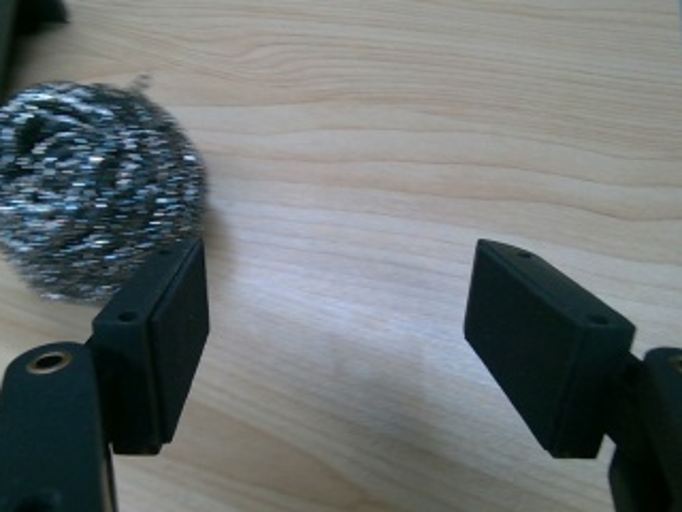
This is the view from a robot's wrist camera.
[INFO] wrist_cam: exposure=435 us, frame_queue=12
> Estimate the camera's range to the spot at (90, 246). (in centimeters)
about 11.4 cm
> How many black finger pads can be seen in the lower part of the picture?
Two
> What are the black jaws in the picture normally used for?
They are used for gripping and holding objects.
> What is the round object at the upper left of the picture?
A steel wool scourer
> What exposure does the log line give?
435 us
